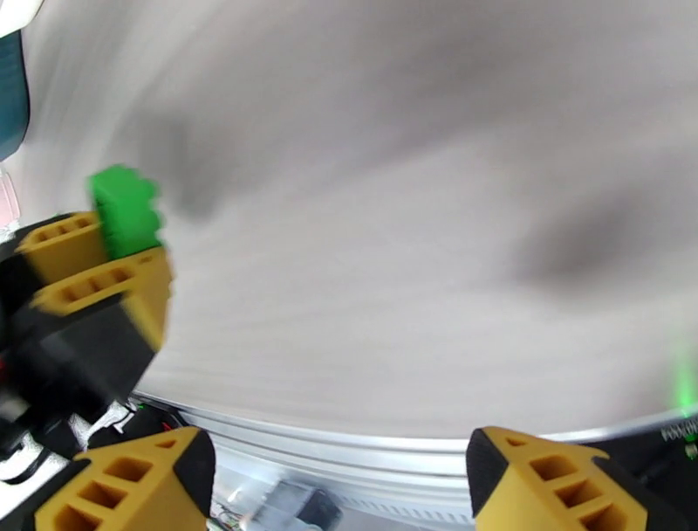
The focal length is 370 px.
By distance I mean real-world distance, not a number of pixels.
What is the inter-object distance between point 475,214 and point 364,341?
0.273 feet

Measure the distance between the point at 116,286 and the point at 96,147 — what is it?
0.157m

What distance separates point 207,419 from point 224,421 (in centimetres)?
4.5

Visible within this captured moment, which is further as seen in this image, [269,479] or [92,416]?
[269,479]

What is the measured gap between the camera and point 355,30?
0.099m

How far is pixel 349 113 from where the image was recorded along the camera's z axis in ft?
0.383

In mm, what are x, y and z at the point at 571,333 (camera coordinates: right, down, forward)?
(84, 24, 118)

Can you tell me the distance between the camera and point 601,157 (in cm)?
8.5

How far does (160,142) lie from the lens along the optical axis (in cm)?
16.7

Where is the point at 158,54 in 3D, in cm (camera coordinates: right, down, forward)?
(-9.3, -10.5, 13.7)

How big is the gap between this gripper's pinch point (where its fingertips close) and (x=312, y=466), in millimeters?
232

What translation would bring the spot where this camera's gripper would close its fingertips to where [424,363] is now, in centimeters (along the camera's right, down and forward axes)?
(3.2, -0.6, 7.1)

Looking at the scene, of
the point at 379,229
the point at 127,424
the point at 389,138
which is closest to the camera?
the point at 389,138

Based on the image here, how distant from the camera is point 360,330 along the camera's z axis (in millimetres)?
168

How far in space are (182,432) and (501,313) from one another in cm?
11.4

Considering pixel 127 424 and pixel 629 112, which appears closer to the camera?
pixel 629 112

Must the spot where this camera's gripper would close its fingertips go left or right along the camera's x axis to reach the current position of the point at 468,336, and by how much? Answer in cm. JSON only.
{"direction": "right", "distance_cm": 4.7}

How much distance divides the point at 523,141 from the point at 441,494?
0.237 meters

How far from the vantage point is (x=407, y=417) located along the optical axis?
0.615 ft

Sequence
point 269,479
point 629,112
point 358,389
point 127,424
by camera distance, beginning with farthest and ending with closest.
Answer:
point 127,424 → point 269,479 → point 358,389 → point 629,112

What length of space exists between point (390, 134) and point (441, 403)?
0.128m

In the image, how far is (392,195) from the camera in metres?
0.126

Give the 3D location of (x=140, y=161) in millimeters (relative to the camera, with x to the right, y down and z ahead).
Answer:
(-122, -63, 183)

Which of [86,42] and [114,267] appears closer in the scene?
[114,267]

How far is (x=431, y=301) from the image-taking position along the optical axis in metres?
0.142

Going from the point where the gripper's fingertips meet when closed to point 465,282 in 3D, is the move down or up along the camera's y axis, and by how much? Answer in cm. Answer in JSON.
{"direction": "up", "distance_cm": 4.4}

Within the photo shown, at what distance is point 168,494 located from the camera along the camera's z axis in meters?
0.062
